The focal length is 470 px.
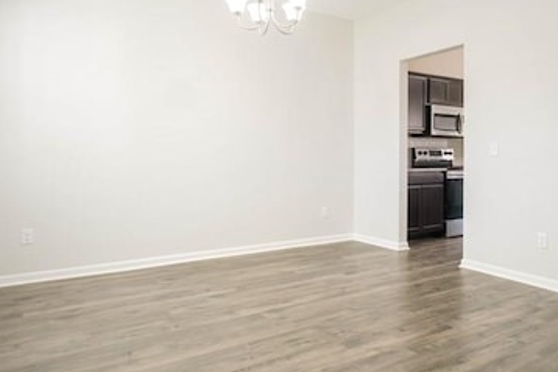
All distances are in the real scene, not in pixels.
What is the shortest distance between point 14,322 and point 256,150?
8.68 feet

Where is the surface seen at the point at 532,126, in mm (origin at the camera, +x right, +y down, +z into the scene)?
(2046, -478, 3541)

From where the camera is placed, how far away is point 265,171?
5198 millimetres

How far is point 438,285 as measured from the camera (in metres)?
3.69

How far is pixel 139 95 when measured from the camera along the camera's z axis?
4507 millimetres

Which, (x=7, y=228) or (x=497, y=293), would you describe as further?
(x=7, y=228)

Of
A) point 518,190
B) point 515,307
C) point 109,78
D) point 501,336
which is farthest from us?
point 109,78

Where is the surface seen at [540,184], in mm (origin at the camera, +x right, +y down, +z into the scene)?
(2083, -10, 3506)

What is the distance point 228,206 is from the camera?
501 centimetres

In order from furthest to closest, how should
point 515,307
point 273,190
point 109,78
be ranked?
point 273,190
point 109,78
point 515,307

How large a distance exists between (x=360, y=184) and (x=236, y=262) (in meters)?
1.84

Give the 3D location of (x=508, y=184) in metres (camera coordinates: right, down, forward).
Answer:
(1.95, -0.01, 3.76)

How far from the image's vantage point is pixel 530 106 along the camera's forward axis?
11.6ft

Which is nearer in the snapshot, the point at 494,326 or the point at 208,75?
the point at 494,326

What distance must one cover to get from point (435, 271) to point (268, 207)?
76.7 inches

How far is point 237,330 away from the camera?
2945 millimetres

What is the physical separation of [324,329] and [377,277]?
4.08 feet

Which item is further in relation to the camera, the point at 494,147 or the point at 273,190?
the point at 273,190

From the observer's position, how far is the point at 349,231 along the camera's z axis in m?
5.79

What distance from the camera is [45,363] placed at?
2609mm

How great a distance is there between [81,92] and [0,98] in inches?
22.4

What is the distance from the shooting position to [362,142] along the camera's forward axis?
562cm

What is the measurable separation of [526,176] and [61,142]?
3.88 metres
